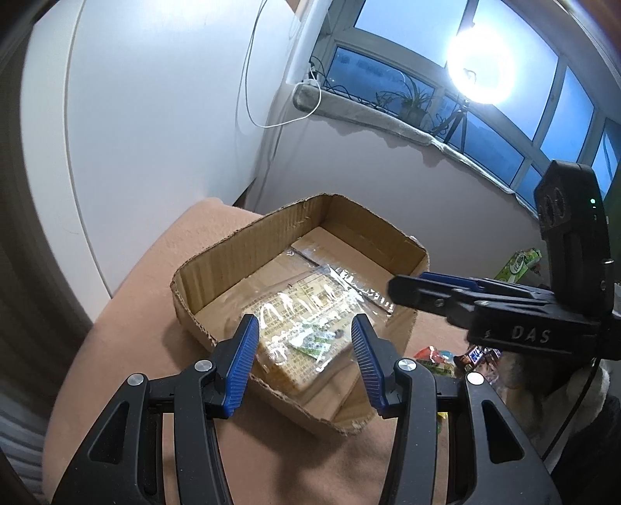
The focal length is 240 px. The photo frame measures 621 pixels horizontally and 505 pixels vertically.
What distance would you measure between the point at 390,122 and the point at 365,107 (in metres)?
0.083

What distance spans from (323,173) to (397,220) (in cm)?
29.4

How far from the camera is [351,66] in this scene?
100.5 centimetres

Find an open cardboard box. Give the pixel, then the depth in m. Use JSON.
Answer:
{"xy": [217, 260], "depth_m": 0.202}

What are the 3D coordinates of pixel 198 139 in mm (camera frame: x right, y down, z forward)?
(-151, -168, 281)

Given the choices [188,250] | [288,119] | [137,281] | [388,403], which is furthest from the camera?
[288,119]

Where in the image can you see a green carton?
[520,266]

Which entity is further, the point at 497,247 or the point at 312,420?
the point at 497,247

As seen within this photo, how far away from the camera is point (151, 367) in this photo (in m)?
0.154

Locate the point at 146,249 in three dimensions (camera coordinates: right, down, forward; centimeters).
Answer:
(-19.7, -1.3, 24.9)

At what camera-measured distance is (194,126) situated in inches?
10.02

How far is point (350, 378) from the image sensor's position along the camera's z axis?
0.197 metres

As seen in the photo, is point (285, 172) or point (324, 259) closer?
point (324, 259)

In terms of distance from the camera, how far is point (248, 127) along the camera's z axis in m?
0.460

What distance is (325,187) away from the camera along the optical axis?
0.733m

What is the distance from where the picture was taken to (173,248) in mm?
265

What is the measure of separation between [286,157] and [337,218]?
43.8 centimetres

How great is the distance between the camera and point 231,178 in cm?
49.2
